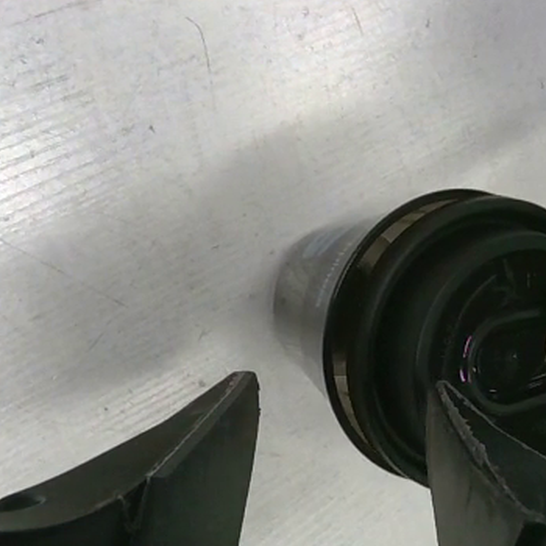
**Question:** The lid near <489, 328> within 2.2 cm of the fingers' ends? Answer in JSON.
**Answer:** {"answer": false}

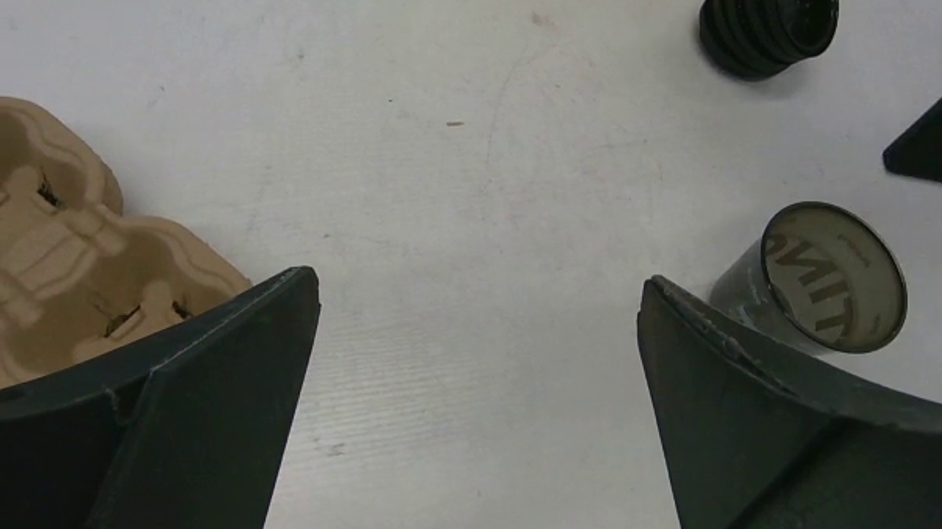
**Question:** The brown cup carrier within 10 cm of the fingers' ends? Answer in JSON.
**Answer:** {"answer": false}

